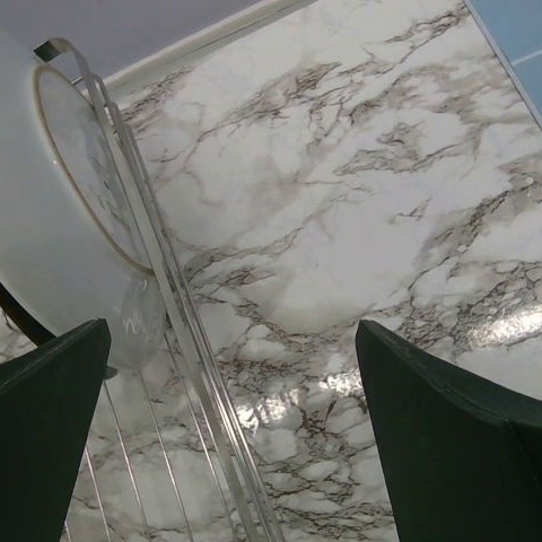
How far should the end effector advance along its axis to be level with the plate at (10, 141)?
About 0.08m, forward only.
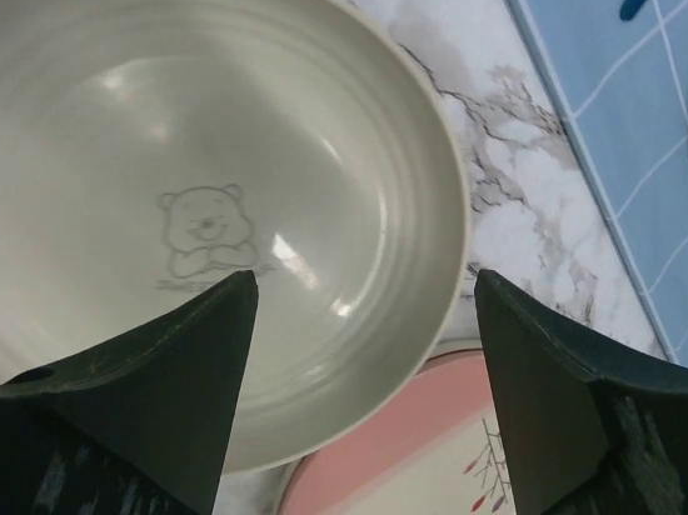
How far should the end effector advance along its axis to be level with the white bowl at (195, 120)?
About 0.07m, forward only.
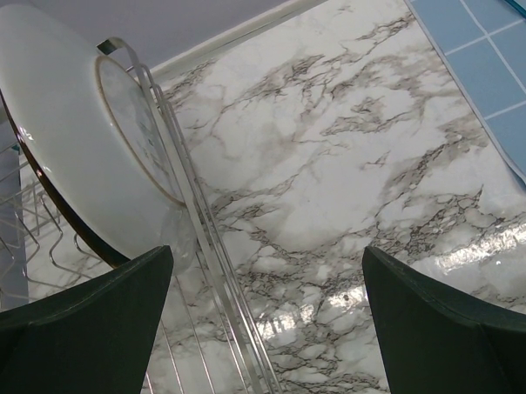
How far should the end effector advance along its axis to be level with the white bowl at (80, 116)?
About 0.08m, forward only.
